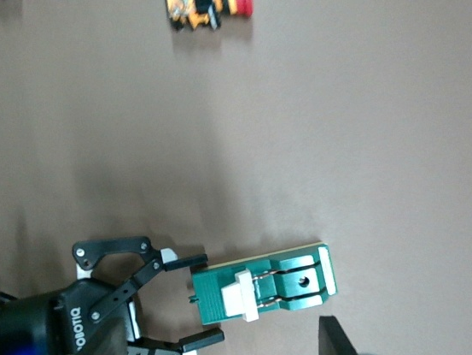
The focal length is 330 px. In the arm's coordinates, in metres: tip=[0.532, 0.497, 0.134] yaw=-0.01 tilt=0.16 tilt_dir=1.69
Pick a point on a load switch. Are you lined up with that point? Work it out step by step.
Load switch: pixel (262, 290)
Going straight down, the gripper lands at: (230, 286)
Error right in the picture ≈ 0.026 m
Error up in the picture ≈ -0.006 m
Picture right, in the arm's axes = (cos(yaw), sin(yaw)) = (cos(-0.01), sin(-0.01)) = (1.000, -0.010)
Picture up, in the arm's axes = (-sin(yaw), cos(yaw)) = (0.010, 1.000)
Move = error right × picture right + error up × picture up = 0.026 × (1.000, -0.010) + (-0.006) × (0.010, 1.000) = (0.026, -0.006) m
New position = tip + move = (0.532, 0.497) + (0.026, -0.006) = (0.558, 0.491) m
Distance to move = √(0.026² + (-0.006)²) = 0.027 m
Lined up (within 0.02 m)? 0.027 ≥ 0.02, so no
